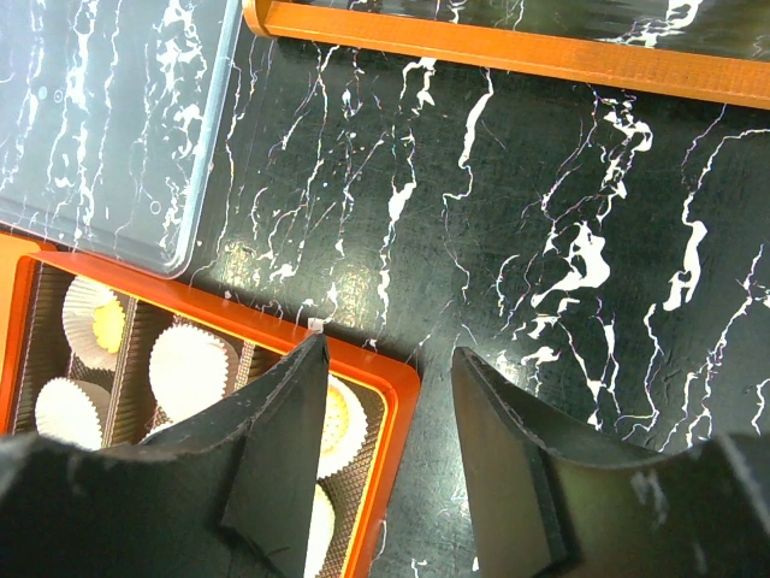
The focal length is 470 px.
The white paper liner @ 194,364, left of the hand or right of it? left
